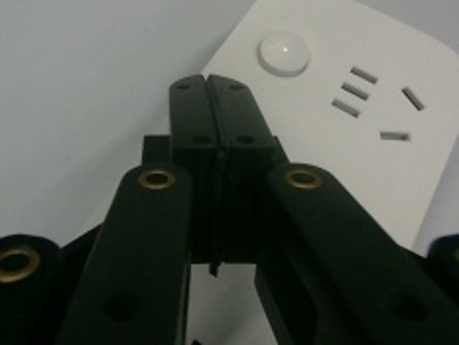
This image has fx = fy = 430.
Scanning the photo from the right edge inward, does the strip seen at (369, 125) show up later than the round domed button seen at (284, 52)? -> no
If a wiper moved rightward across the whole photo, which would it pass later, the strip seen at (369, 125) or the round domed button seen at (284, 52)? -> the strip
